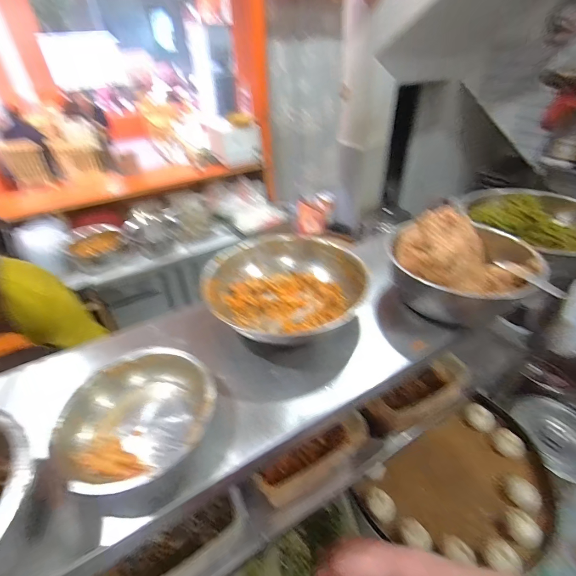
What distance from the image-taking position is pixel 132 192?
6.019 ft

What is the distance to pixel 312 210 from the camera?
2.895 m

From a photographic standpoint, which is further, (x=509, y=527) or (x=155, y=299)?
(x=155, y=299)

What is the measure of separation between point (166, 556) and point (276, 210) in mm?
1600

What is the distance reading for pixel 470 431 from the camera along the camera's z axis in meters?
0.767

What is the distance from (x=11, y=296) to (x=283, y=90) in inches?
74.23

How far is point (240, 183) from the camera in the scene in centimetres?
197.1

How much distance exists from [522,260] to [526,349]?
0.379 metres

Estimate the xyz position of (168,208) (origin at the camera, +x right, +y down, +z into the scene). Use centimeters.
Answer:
(-69.4, -46.2, 186.4)

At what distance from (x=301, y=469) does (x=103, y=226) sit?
4.726ft

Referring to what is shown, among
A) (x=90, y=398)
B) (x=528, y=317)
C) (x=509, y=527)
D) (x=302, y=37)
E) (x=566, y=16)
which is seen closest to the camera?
(x=90, y=398)

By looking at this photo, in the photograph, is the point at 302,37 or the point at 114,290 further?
the point at 302,37

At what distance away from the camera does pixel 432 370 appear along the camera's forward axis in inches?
25.95

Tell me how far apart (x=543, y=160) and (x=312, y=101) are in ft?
4.838

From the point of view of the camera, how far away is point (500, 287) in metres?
0.473

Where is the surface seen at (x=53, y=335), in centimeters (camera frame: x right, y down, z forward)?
(-58.0, 11.7, 79.5)

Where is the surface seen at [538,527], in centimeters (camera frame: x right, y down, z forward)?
(46.7, 44.7, 60.0)

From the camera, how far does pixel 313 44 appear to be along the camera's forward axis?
1.811 m

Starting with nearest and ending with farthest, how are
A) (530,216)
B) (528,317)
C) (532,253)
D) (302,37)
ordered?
(532,253) → (530,216) → (528,317) → (302,37)

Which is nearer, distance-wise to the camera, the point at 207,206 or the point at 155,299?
the point at 155,299

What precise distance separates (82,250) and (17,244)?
231 millimetres

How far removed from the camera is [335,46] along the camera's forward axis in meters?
1.784

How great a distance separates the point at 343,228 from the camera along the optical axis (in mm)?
2710
